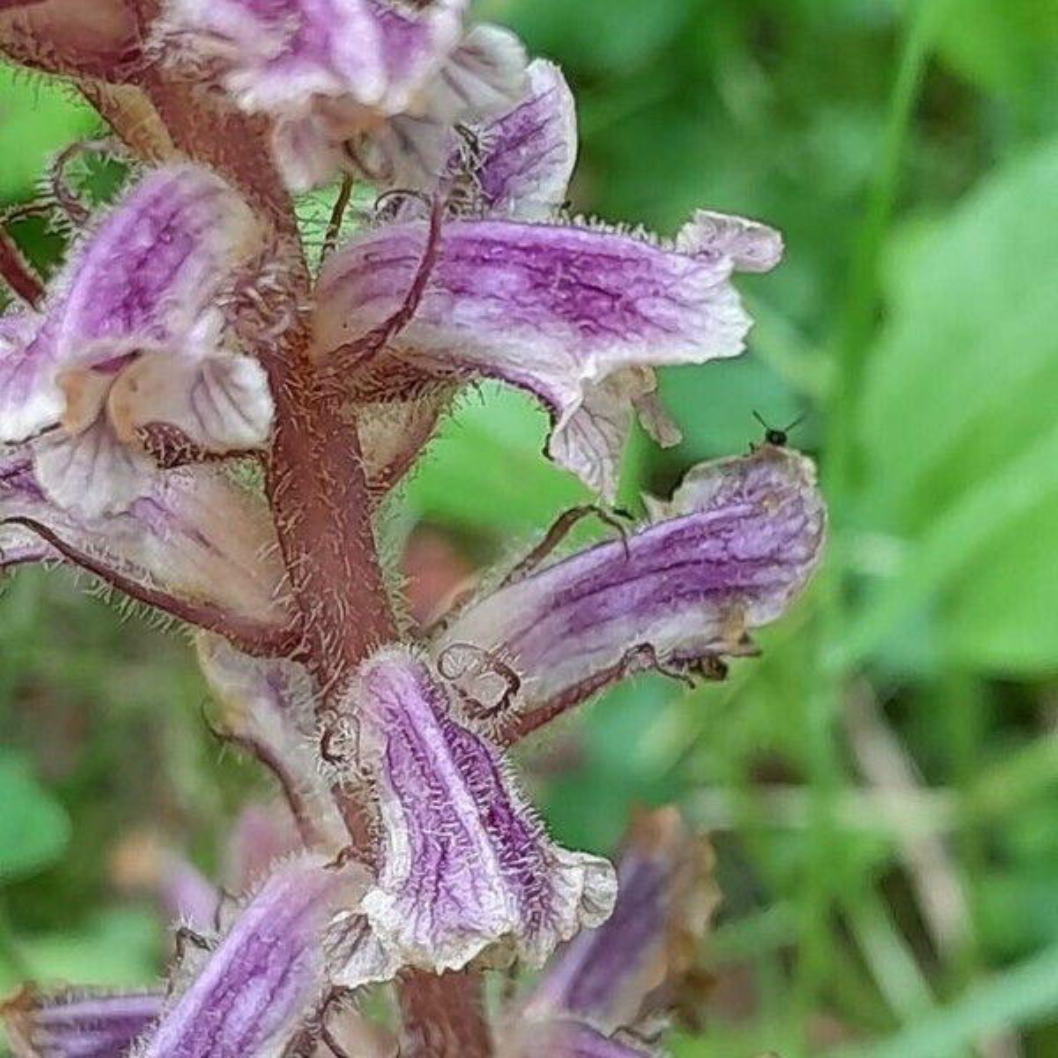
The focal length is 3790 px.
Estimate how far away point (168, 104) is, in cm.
14.5
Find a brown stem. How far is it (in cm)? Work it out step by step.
Pixel: (320, 508)
Edge pixels: (207, 99), (454, 1051)
Size in pixels = sqrt((454 - 207)^2 + (1051 - 99)^2) = 984 px
Physical size ≈ 3.9 cm
Depth = focal length * physical size / size in pixels = 3790 * 3.9 / 984 = 15.0 cm
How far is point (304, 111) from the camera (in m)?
0.13
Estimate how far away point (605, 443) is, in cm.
14.4
